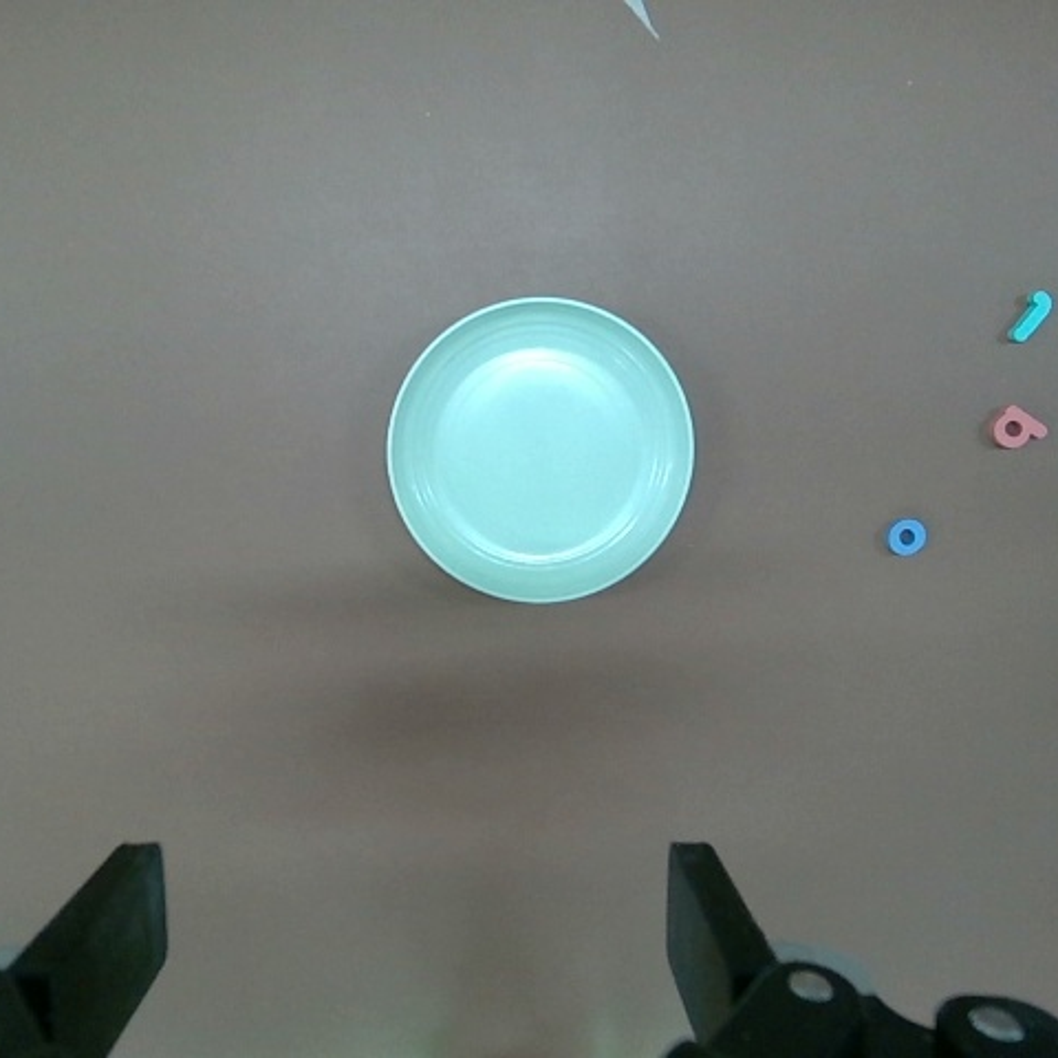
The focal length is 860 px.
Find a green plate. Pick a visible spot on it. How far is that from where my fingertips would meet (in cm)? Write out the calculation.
Where the fingertips would meet: at (418, 861), depth ~ 16.4 cm
Green plate: at (543, 452), depth ~ 57.1 cm
Ahead = object depth - fingertip depth = 57.1 - 16.4 = 40.7 cm
Right of the fingertips ~ 5.8 cm
Down from the fingertips ~ -11.9 cm
Straight-line distance = sqrt(ahead**2 + right**2 + down**2) = sqrt(40.7**2 + 5.8**2 + (-11.9)**2) = 42.8 cm
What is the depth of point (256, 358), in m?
0.568
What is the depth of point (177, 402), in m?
0.574
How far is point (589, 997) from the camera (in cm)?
64.8
